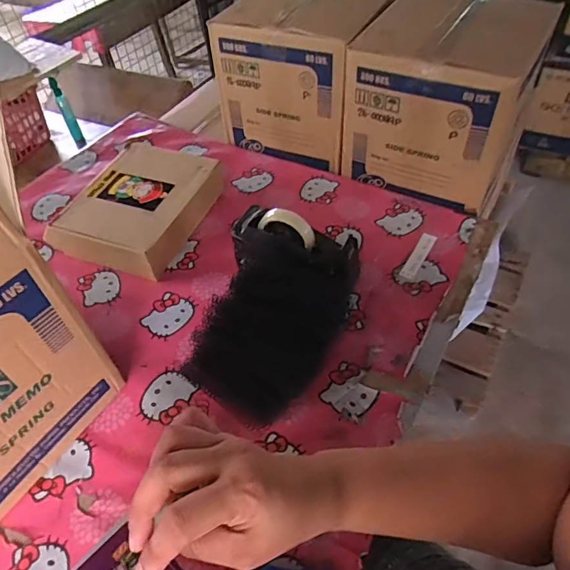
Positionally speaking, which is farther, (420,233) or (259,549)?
(420,233)

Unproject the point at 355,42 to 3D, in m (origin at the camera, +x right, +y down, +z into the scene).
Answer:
(0.119, -0.410, 0.788)

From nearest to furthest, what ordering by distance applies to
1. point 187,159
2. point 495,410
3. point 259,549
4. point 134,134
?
point 259,549 < point 187,159 < point 134,134 < point 495,410

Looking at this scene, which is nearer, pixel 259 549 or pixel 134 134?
pixel 259 549

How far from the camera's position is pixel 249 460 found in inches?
10.72

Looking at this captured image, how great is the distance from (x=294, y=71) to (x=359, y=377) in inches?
22.03

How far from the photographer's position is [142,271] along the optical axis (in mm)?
777

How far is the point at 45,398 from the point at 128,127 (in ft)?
2.528

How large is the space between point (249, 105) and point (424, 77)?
1.184 ft

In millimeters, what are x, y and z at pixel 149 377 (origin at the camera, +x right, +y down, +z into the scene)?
(-199, 137, 670)

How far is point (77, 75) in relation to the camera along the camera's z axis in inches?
72.35

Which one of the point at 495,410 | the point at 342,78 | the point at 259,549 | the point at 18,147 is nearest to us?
the point at 259,549

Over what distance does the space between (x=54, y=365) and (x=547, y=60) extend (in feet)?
6.020

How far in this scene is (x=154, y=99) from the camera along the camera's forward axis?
1.834m

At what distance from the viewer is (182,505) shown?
245 mm

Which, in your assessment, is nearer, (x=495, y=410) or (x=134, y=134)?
(x=134, y=134)

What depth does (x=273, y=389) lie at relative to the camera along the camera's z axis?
646mm

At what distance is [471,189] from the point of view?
0.813 meters

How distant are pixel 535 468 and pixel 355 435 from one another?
310mm

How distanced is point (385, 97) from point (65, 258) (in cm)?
63.1

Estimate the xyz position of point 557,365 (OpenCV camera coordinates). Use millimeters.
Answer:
(865, 257, 1461)

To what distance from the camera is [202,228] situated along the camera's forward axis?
0.872m

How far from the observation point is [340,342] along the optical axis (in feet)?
2.273
